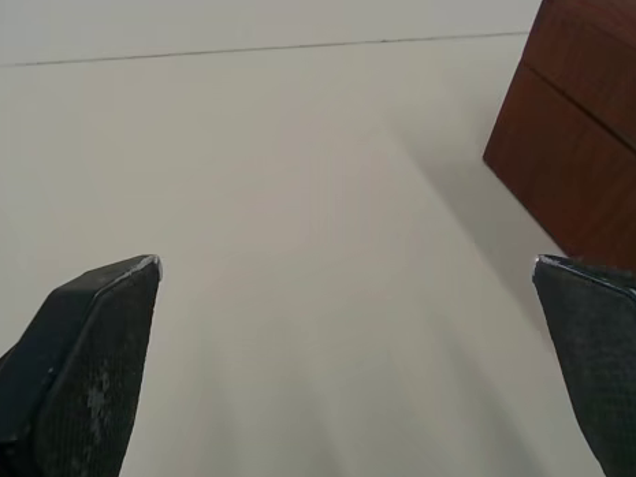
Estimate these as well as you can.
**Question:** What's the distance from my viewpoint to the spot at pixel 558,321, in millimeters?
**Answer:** That's 91 mm.

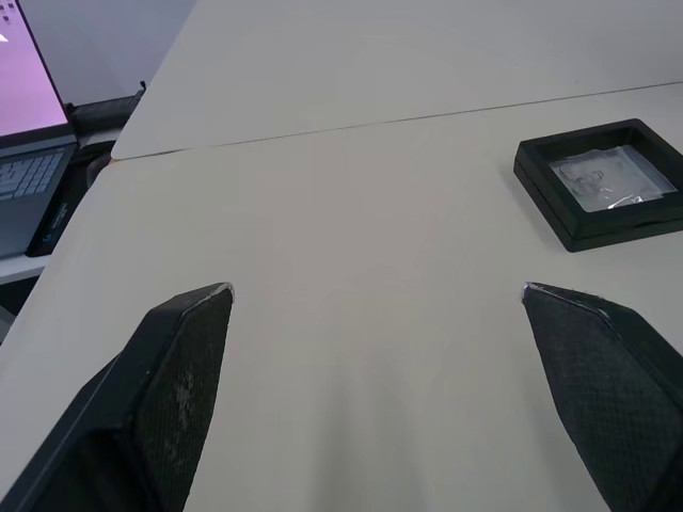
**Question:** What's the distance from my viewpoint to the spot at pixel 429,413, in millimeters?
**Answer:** That's 157 mm.

